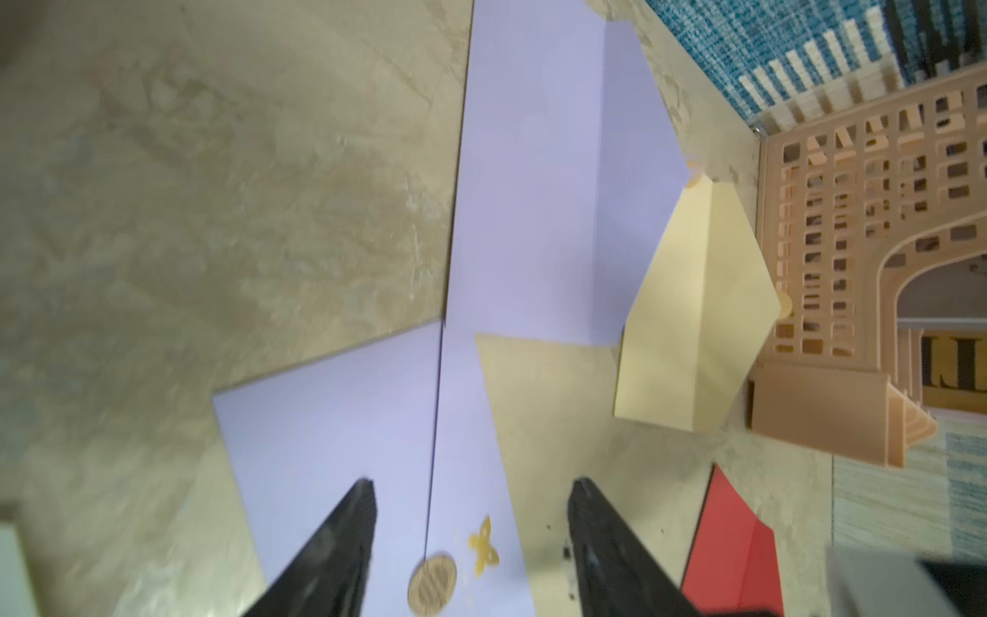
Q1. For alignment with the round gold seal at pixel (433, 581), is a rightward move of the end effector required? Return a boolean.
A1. False

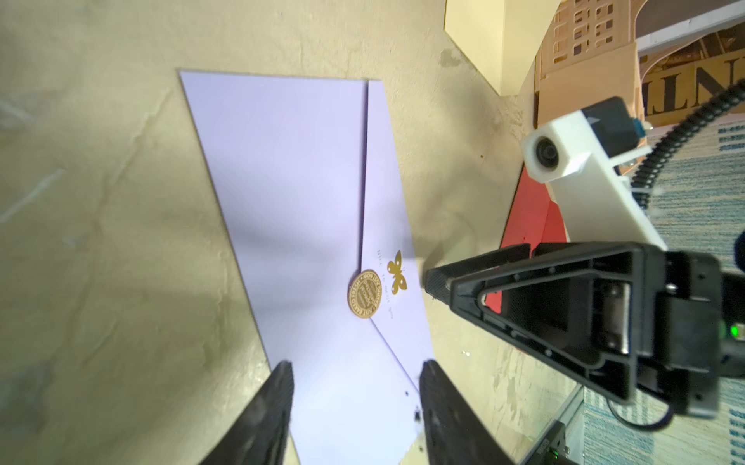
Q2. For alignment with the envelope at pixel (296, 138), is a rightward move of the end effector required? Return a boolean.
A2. False

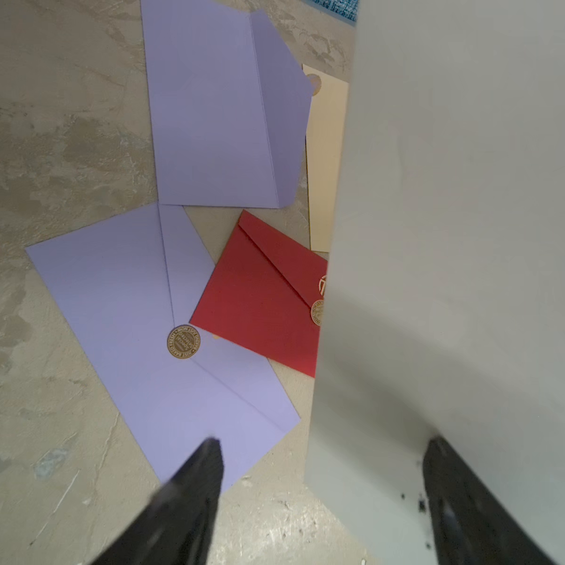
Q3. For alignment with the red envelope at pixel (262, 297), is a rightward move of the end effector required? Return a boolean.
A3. False

